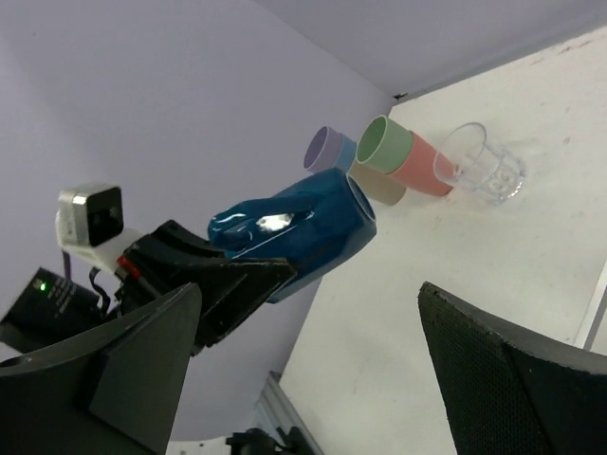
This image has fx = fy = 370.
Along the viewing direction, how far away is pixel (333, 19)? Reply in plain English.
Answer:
It's roughly 735 mm from the lens.
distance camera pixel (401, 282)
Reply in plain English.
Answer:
Depth: 606 mm.
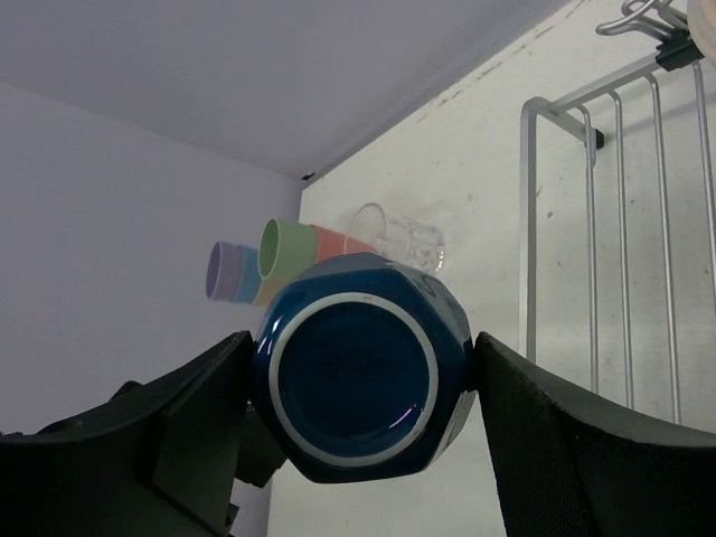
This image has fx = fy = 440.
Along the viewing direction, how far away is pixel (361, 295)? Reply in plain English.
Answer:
It's roughly 116 mm from the lens.
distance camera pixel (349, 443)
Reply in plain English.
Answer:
Depth: 115 mm.
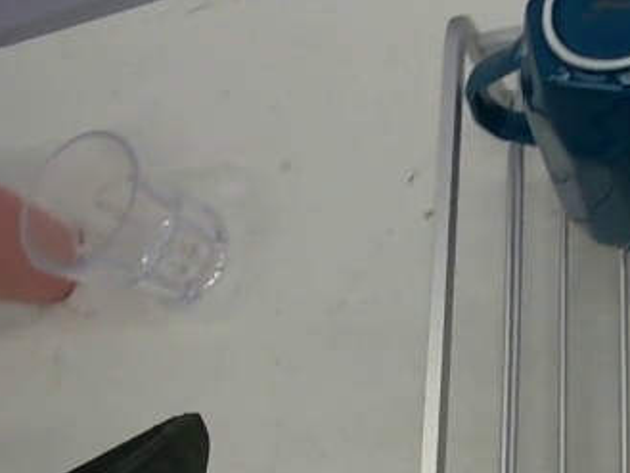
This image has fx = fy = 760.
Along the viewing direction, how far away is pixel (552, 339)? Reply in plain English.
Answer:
It's roughly 356 mm from the lens.
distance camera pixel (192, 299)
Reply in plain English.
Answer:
Depth: 484 mm.
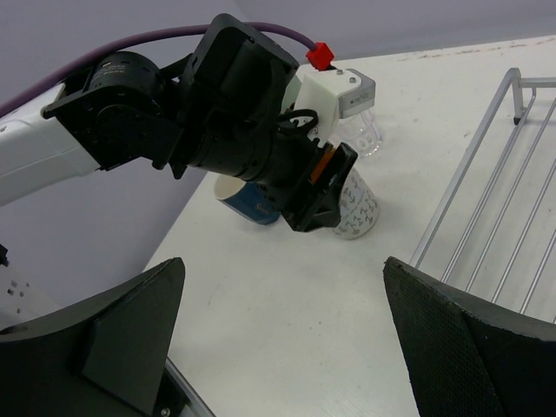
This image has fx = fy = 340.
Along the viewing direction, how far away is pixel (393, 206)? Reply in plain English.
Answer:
It's roughly 489 mm from the lens.
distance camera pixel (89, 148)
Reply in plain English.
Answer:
Depth: 242 mm.
